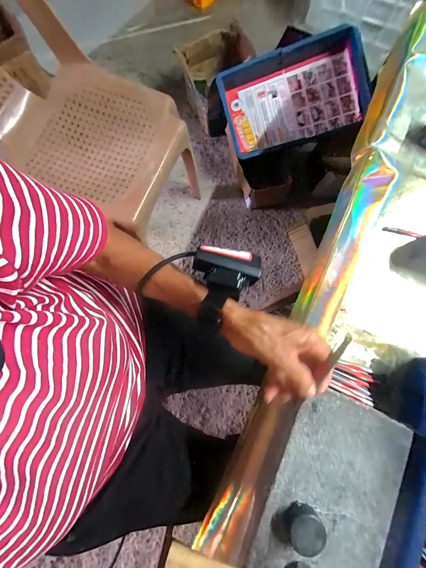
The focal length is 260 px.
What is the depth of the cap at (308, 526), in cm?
27.6
